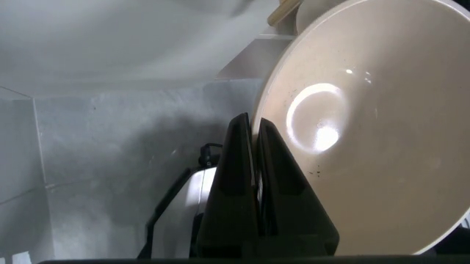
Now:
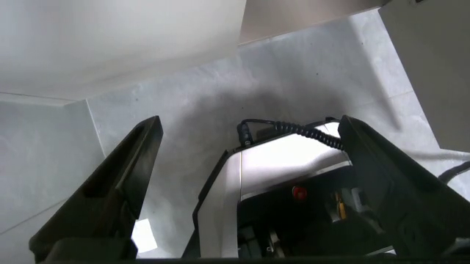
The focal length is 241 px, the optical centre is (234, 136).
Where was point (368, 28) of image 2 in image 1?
hidden
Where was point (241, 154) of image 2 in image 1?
[204, 172]
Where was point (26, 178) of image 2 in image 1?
out of view
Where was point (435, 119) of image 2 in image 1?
hidden
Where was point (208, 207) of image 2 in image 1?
[166, 220]
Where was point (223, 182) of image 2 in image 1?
[185, 196]
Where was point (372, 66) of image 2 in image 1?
hidden
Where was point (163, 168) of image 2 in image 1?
[109, 181]
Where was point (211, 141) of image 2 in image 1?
[164, 160]
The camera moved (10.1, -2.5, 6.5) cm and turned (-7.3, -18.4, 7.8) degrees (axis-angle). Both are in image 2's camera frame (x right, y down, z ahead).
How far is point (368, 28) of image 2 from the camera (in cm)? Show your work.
Match in image 1: hidden, so can't triangulate
Depth ≈ 71.0 cm
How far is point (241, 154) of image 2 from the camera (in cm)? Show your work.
Match in image 1: (204, 172)
Lens distortion: small
With the camera's turn undone = (204, 172) rotated by (7.3, 18.4, -7.8) degrees = (285, 140)
Disparity in x = 285 - 241 = 44 px
Pixels from centre = 285 - 234 = 51 px
Depth = (focal length * move right - pixels from centre * move ahead) / disparity = (241 * 10.1 - 51 * 6.5) / 44 = (2434.1 - 331.5) / 44 = 2102.6 / 44 = 47.8 cm
